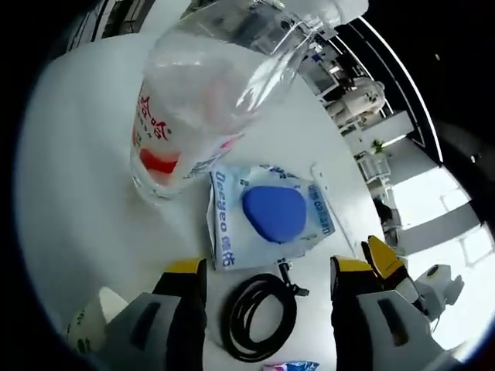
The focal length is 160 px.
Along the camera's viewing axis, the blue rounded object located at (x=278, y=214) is 202 mm out.
